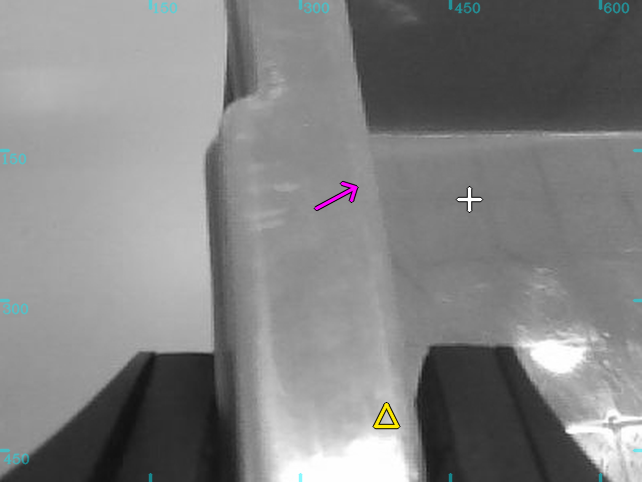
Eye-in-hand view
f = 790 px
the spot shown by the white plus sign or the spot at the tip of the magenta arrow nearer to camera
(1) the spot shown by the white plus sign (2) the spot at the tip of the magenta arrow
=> (2) the spot at the tip of the magenta arrow
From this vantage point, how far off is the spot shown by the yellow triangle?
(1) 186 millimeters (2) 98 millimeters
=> (2) 98 millimeters
